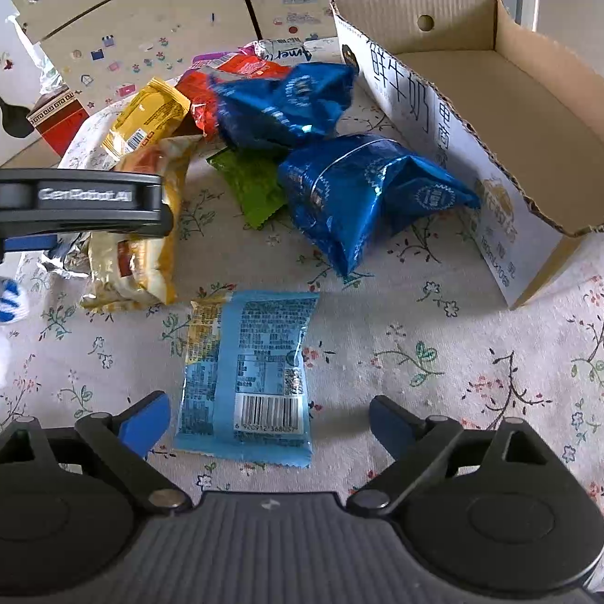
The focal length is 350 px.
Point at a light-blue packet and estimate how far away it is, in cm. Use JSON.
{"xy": [245, 393], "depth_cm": 16.1}
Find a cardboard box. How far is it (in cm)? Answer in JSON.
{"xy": [482, 95], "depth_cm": 20.6}
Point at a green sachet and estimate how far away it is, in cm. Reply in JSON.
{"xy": [250, 173], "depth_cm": 21.2}
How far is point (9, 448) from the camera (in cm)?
6.3
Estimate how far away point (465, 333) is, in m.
0.152
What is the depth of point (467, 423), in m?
0.136
